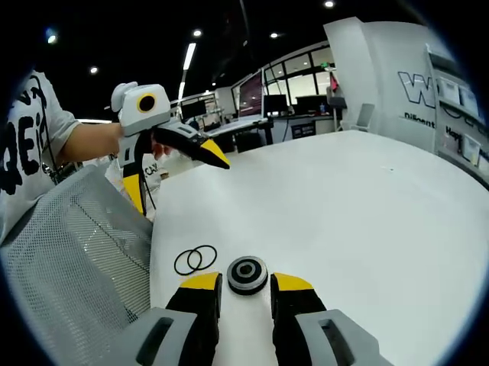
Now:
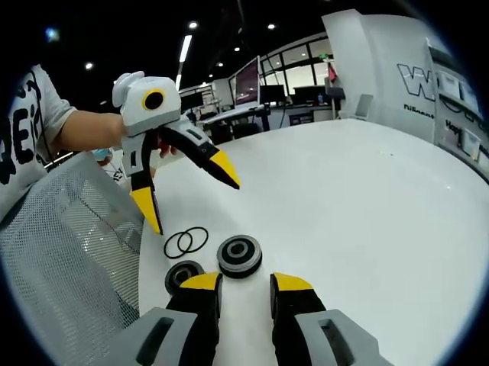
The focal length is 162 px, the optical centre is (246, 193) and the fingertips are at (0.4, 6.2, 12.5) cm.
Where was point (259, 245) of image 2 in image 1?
[265, 265]
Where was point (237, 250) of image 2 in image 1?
[245, 270]
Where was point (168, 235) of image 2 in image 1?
[177, 252]
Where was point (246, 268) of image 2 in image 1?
[253, 286]
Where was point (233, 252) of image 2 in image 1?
[242, 272]
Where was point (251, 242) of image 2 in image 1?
[258, 263]
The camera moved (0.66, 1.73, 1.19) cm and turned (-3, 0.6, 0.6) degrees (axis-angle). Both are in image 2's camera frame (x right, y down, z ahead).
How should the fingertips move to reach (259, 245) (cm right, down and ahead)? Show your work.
In image 1: (265, 265)
Lens distortion: too large to triangulate
Depth ≈ 14.4 cm
Right of the camera ≈ 1.2 cm
Down from the camera ≈ 4.9 cm
Offset = (right, down, depth) − fingertips = (1.2, 4.9, 14.4) − (0.4, 6.2, 12.5) = (0.8, -1.3, 1.9) cm
Between the fingers? no
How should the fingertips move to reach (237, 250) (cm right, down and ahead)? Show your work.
In image 1: (245, 270)
Lens distortion: too large to triangulate
Depth ≈ 14.3 cm
Right of the camera ≈ -0.9 cm
Down from the camera ≈ 5.3 cm
Offset = (right, down, depth) − fingertips = (-0.9, 5.3, 14.3) − (0.4, 6.2, 12.5) = (-1.3, -0.9, 1.8) cm
Between the fingers? no
